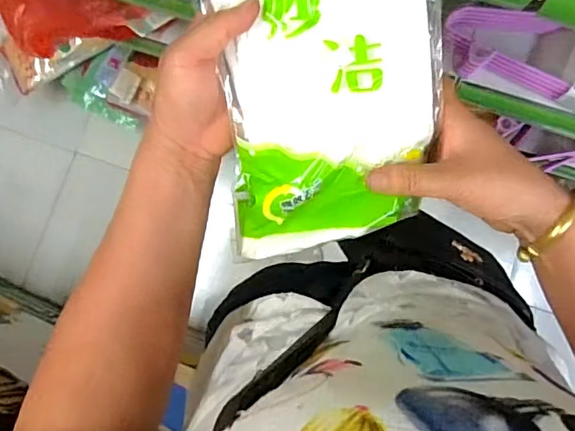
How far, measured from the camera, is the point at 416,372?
0.788 feet

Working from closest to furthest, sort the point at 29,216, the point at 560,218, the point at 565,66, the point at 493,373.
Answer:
the point at 493,373
the point at 560,218
the point at 565,66
the point at 29,216

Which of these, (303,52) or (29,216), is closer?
(303,52)

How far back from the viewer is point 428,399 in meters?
0.211

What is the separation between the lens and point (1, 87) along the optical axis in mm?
1396

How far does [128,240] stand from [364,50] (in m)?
0.192

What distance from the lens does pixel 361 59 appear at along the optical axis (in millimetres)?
309

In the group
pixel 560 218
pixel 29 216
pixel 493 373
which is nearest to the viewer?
pixel 493 373

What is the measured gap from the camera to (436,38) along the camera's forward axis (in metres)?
0.322

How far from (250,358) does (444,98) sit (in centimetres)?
22.2

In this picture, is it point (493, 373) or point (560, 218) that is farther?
point (560, 218)

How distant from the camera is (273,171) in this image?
1.080 ft

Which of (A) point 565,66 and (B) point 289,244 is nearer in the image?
(B) point 289,244

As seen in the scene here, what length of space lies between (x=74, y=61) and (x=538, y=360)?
127.7 cm

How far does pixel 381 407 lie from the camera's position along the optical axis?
201 millimetres

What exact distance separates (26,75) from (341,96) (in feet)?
4.032

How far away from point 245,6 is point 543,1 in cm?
25.6

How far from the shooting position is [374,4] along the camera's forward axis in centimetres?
30.5

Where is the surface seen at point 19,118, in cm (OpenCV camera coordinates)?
(-73.0, -27.6, 142.2)

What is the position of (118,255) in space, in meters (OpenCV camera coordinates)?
(-0.107, 0.023, 0.338)

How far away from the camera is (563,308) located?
33.5 centimetres

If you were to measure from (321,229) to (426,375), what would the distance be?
135mm

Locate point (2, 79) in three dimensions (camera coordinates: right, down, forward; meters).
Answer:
(-0.760, -0.371, 1.379)
